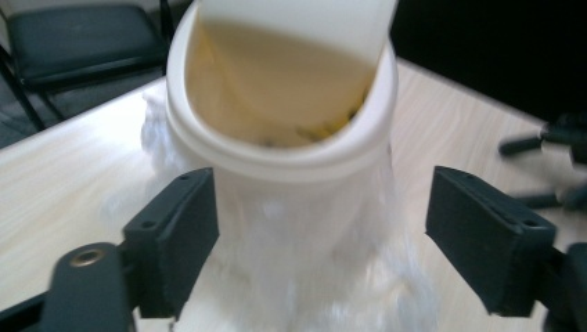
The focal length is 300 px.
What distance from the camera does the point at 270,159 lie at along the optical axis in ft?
0.435

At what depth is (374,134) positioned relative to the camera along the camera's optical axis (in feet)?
0.478

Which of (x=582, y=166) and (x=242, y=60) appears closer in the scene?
(x=242, y=60)

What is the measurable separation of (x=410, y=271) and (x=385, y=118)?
0.158 m

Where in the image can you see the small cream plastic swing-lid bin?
(283, 147)

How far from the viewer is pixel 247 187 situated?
0.142 metres

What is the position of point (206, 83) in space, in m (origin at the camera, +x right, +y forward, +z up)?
(-0.061, 0.212, 0.058)

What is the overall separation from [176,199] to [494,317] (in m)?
0.276

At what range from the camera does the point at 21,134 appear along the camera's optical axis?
1.132 metres

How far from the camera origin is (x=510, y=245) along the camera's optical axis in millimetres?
65

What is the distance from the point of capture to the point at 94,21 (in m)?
0.944

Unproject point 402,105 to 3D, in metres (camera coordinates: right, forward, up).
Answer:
(0.150, 0.416, 0.084)

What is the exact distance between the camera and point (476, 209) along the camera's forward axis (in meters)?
0.076

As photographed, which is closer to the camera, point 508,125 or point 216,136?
point 216,136

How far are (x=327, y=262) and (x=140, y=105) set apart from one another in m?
0.288

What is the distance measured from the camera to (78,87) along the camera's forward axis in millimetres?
840

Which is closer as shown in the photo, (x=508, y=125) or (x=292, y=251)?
(x=292, y=251)

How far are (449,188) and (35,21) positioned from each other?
1.249 meters
